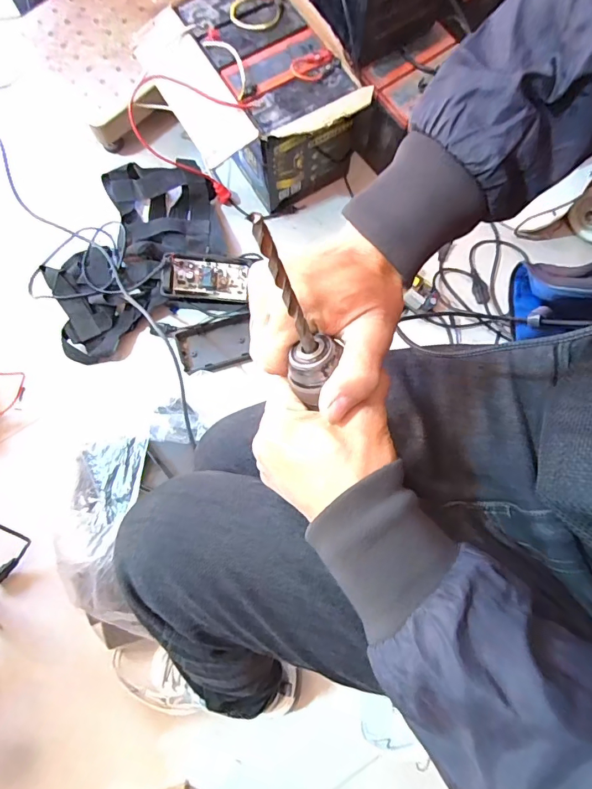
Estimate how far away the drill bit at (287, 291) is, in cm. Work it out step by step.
Opposite edges: (252, 213), (312, 352)
Actual size ≈ 8.0 cm
Size in the image = √((312 - 252)² + (352 - 213)²) = 151 px
Focal length ≈ 440 px
Distance from the camera = focal length × actual size / size in the image = 440 × 8.0 / 151 = 23.3 cm
